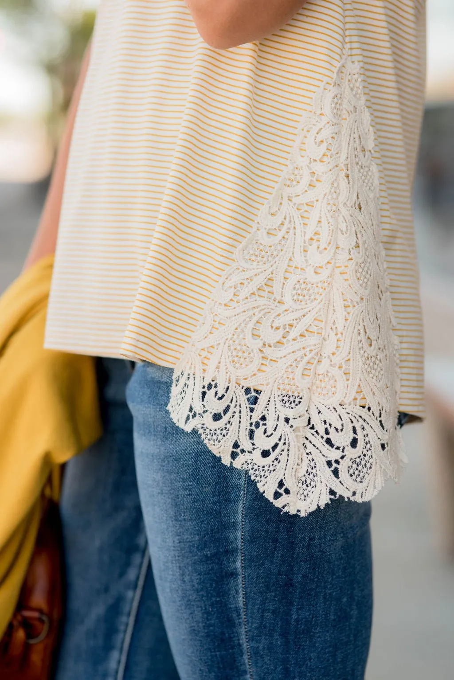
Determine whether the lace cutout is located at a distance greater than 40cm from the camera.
Yes.
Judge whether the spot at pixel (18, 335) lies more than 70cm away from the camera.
Yes.
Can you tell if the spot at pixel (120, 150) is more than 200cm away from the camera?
No.
